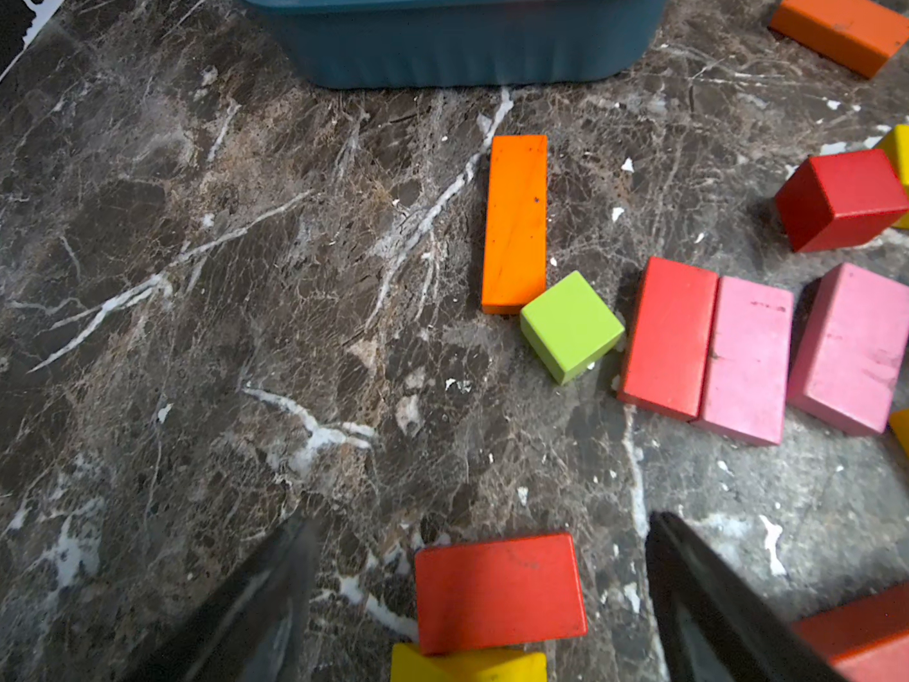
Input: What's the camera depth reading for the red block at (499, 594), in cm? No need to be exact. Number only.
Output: 16
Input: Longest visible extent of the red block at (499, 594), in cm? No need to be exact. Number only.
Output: 6
